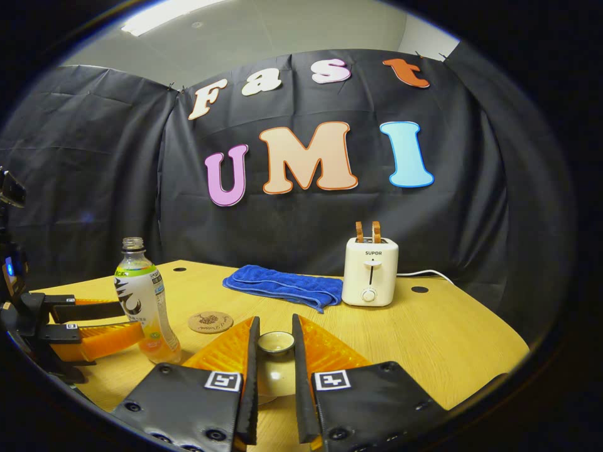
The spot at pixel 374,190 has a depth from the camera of 720 mm.
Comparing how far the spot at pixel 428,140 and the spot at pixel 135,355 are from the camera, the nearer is the spot at pixel 135,355.
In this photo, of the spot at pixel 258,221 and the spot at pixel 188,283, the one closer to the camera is the spot at pixel 188,283.
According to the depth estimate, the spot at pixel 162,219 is 1040 mm from the camera.
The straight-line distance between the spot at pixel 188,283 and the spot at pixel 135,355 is 420 mm.
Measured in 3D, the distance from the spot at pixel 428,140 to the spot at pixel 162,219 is 1467 mm.
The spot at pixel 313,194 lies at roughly 803 mm from the camera.
